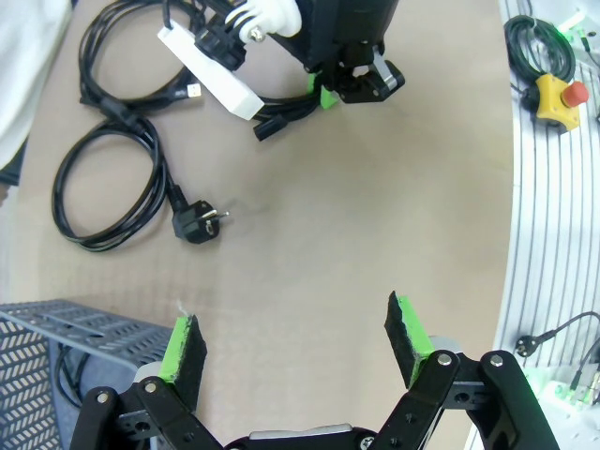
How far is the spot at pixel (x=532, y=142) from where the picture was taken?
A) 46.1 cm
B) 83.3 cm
A)
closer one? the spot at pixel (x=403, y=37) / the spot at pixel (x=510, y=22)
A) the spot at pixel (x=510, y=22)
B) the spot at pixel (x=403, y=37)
B)
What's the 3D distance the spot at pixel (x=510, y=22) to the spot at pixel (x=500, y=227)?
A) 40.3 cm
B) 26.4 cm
A)
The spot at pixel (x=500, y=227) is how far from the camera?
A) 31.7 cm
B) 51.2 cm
A)
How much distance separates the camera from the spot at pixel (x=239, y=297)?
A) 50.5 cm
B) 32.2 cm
B)
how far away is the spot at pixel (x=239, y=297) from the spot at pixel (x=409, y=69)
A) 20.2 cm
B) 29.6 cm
B)
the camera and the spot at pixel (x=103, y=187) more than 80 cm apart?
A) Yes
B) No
B)
